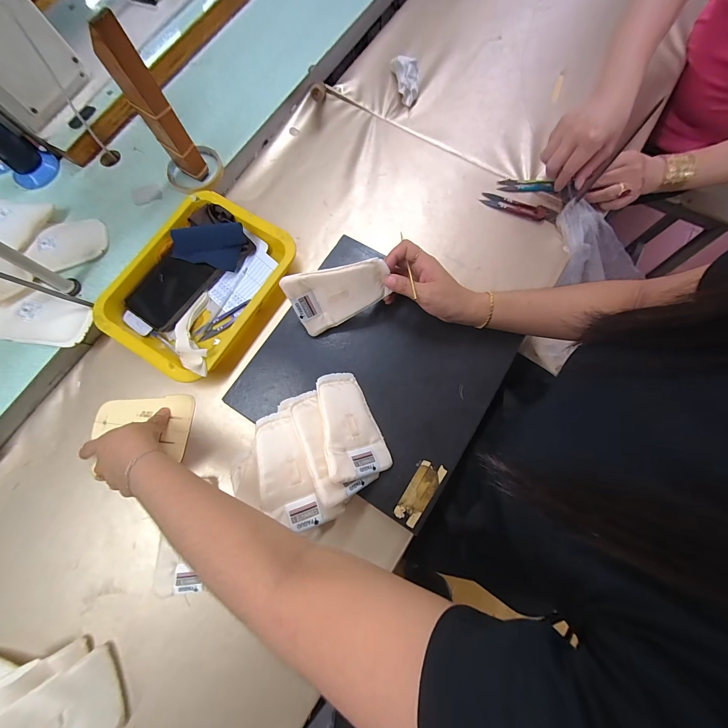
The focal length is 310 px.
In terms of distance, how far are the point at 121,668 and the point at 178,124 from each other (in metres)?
0.68

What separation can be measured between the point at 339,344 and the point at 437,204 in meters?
0.29

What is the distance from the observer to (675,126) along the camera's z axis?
61.5 centimetres

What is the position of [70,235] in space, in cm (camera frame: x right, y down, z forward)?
(-43.1, -18.8, 45.8)

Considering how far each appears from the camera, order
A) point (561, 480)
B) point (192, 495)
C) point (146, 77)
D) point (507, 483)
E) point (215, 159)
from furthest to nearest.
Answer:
1. point (215, 159)
2. point (146, 77)
3. point (192, 495)
4. point (507, 483)
5. point (561, 480)

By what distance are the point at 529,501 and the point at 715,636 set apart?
0.11m

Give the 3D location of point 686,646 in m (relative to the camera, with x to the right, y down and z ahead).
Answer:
(0.127, 0.111, 0.123)

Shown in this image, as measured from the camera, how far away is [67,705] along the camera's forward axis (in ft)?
1.10

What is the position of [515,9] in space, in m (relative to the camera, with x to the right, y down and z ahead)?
(0.295, -0.691, 0.607)

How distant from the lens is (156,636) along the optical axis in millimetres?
379

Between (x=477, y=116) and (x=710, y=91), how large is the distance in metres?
0.41

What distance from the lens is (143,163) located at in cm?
49.8

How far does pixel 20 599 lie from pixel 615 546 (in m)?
0.64

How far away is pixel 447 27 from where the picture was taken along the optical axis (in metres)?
0.59

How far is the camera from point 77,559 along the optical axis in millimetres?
394

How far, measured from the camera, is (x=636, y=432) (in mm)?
200

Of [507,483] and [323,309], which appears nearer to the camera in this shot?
[507,483]

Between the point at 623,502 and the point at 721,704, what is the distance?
0.273 feet

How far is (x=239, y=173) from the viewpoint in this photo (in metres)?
0.52

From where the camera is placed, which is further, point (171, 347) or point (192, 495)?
point (171, 347)

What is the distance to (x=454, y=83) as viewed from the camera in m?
0.58

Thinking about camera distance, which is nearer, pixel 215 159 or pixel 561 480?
pixel 561 480

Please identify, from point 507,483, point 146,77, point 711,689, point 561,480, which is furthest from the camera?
point 146,77
